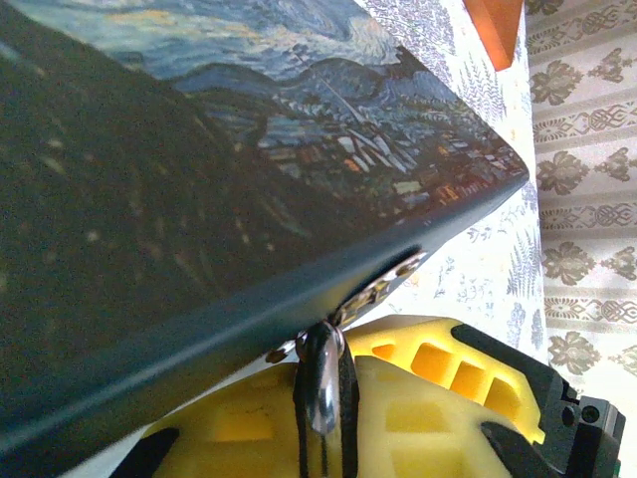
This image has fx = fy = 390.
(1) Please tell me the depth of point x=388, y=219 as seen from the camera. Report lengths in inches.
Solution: 3.0 in
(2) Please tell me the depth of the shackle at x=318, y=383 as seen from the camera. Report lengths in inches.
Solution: 2.6 in
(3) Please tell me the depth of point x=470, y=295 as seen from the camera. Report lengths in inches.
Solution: 15.4 in
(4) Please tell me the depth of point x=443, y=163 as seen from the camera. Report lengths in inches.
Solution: 4.0 in
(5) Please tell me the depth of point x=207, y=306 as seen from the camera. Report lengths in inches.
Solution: 1.9 in
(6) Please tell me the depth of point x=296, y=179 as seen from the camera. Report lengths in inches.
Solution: 2.7 in
